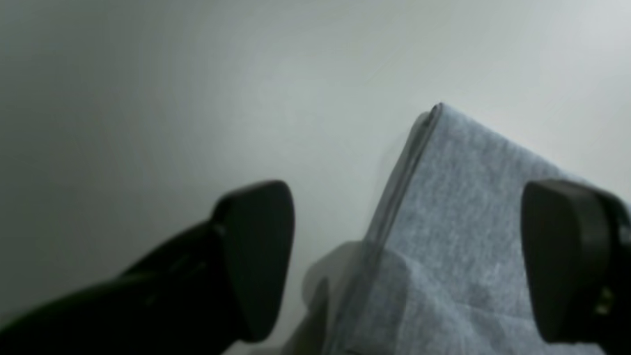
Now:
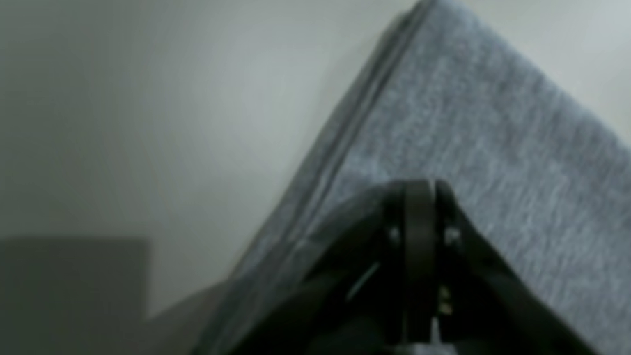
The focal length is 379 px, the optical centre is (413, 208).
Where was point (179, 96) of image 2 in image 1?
[309, 179]
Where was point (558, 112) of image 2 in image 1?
[519, 160]
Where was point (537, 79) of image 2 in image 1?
[504, 143]
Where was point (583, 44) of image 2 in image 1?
[530, 116]
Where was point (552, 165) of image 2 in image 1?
[520, 191]
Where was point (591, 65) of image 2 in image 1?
[537, 128]
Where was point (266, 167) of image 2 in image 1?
[358, 212]
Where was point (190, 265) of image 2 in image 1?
[325, 270]
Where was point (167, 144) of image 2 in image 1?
[306, 205]
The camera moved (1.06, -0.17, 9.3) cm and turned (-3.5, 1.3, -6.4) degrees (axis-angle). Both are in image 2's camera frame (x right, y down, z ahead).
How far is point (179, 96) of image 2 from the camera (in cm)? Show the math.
Same point in image 1: (309, 179)
Lens distortion: small
Without the rotation = (309, 179) rotated by (3.5, -1.3, 6.4) degrees = (304, 143)
Shift in x = 304 - 179 = 125 px
Pixels from centre = 304 - 413 = -109 px
Depth = (focal length × move right - pixels from centre × move ahead) / shift = (379 × 1.06 - (-109) × 9.3) / 125 = (401.74 - (-1013.7)) / 125 = 1415.44 / 125 = 11.3 cm
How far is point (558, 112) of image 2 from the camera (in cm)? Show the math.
Same point in image 1: (519, 160)
Lens distortion: small
Without the rotation = (519, 160) rotated by (3.5, -1.3, 6.4) degrees = (517, 148)
Shift in x = 517 - 558 = -41 px
Pixels from centre = 517 - 413 = 104 px
Depth = (focal length × move right - pixels from centre × move ahead) / shift = (379 × 1.06 - 104 × 9.3) / (-41) = (401.74 - 967.2) / (-41) = -565.46 / (-41) = 13.8 cm
